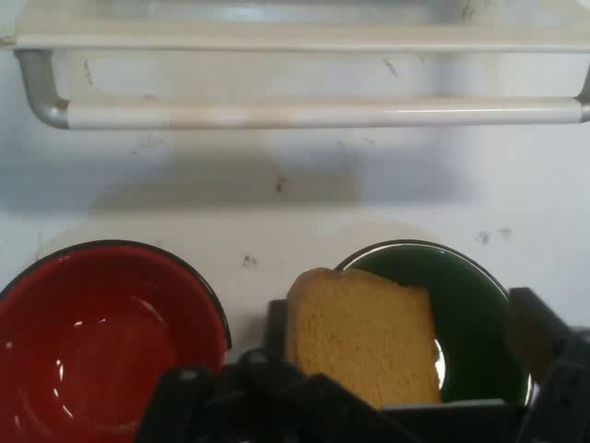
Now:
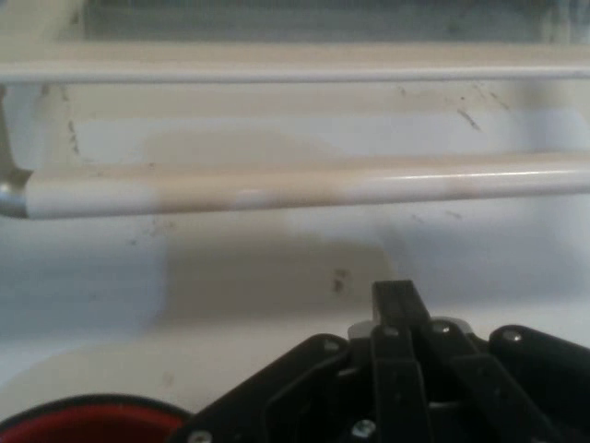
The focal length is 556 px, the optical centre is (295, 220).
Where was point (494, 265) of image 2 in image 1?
[393, 178]
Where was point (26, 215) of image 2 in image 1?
[67, 127]
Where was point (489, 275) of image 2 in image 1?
[388, 185]
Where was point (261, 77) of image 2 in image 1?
[211, 46]
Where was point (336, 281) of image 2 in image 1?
[278, 185]
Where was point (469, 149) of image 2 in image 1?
[388, 92]
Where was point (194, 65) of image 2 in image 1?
[169, 37]
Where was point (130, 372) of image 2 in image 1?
[132, 238]
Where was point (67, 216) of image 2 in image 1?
[93, 129]
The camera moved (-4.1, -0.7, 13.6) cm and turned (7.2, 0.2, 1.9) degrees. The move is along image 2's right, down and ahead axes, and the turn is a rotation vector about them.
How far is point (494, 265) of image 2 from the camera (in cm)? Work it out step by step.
Match in image 1: (393, 178)
Lens distortion: small
Without the rotation = (393, 178) rotated by (-7.2, -0.2, -1.9) degrees = (391, 245)
Disparity in x = 391 − 494 = -103 px
Pixels from centre = 391 − 295 = 96 px
Depth = (focal length × move right − pixels from centre × move ahead) / disparity = (556 × (-4.1) − 96 × 13.6) / (-103) = (-2279.6 − 1305.6) / (-103) = -3585.2 / (-103) = 34.8 cm
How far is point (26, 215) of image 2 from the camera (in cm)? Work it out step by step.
Match in image 1: (67, 127)
Lens distortion: small
Without the rotation = (67, 127) rotated by (-7.2, -0.2, -1.9) degrees = (66, 205)
Disparity in x = 66 − 26 = 40 px
Pixels from centre = 66 − 295 = -229 px
Depth = (focal length × move right − pixels from centre × move ahead) / disparity = (556 × (-4.1) − (-229) × 13.6) / 40 = (-2279.6 − (-3114.4)) / 40 = 834.8 / 40 = 20.9 cm
